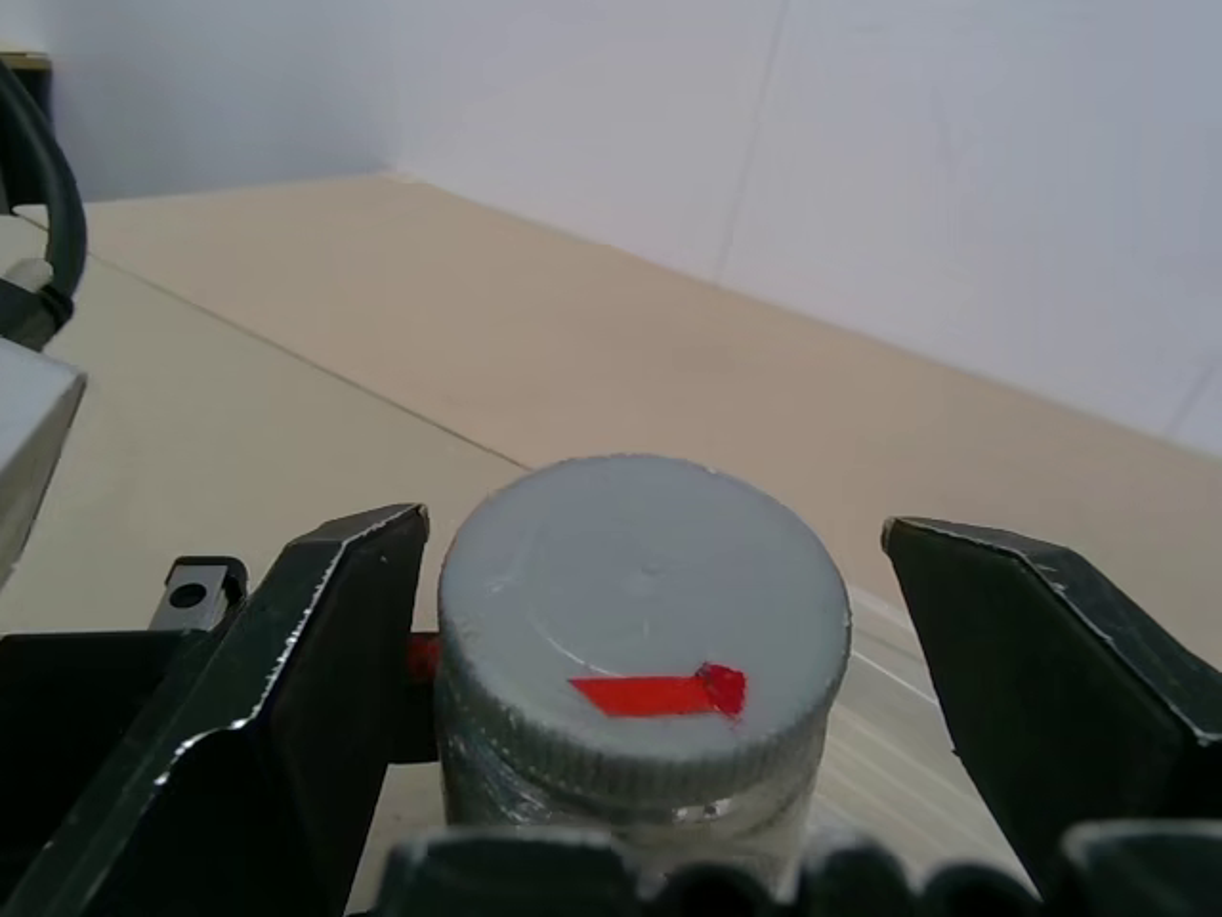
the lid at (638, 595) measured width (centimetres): 4
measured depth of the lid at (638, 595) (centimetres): 7
